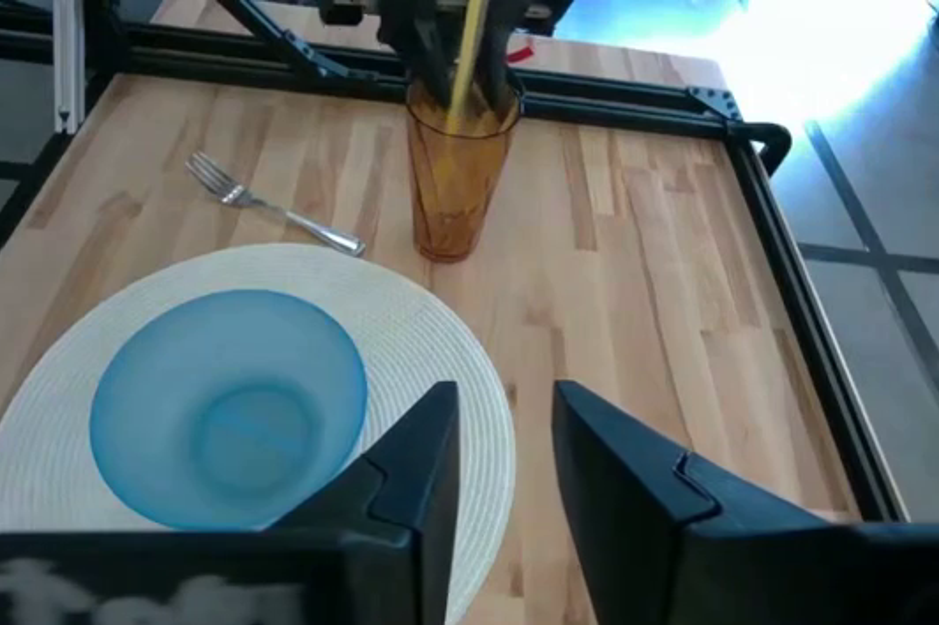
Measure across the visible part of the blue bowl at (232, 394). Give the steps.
Real size ≈ 16.8 cm
Edges: (92, 409), (364, 409)
Apparent size = 364 - 92 = 272 px
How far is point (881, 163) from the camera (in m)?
2.14
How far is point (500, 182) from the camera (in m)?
0.61
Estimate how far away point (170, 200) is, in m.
0.55
